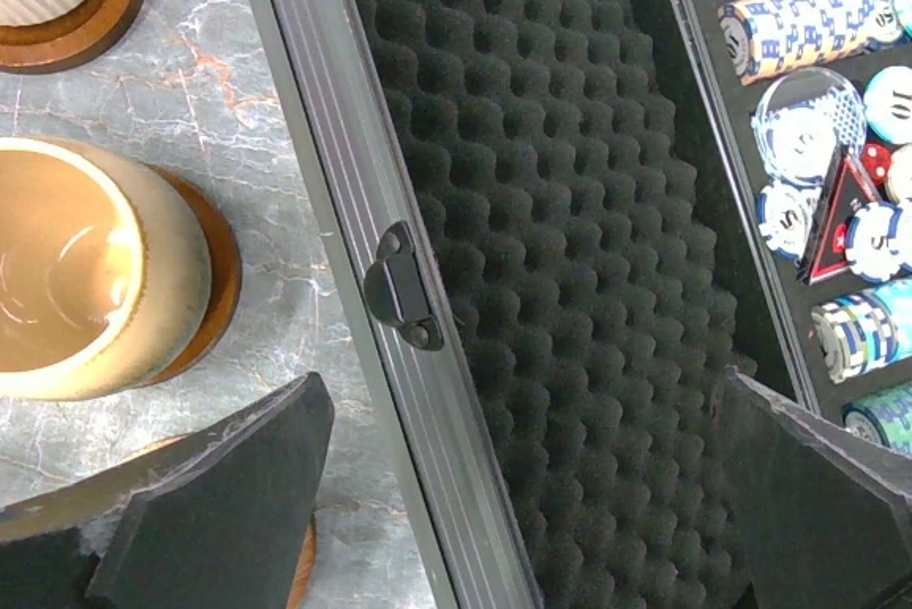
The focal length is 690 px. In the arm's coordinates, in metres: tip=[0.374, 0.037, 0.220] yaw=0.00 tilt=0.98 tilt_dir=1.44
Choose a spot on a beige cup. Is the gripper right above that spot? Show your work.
Beige cup: at (40, 285)
Going straight down, the gripper lands at: (486, 383)
Offset right in the image ≈ -0.178 m
Offset up in the image ≈ 0.040 m
Image right, in the arm's axes = (cos(yaw), sin(yaw)) = (cos(0.00), sin(0.00)) = (1.000, 0.000)
Image up, in the arm's axes = (-sin(yaw), cos(yaw)) = (0.000, 1.000)
Move = offset right · image right + offset up · image up = -0.178 · (1.000, 0.000) + 0.040 · (0.000, 1.000) = (-0.178, 0.040) m
Goal = tip + move = (0.374, 0.037) + (-0.178, 0.040) = (0.196, 0.077) m
Distance to move = √((-0.178)² + 0.040²) = 0.182 m
Lined up (within 0.02 m)? 0.182 ≥ 0.02, so no
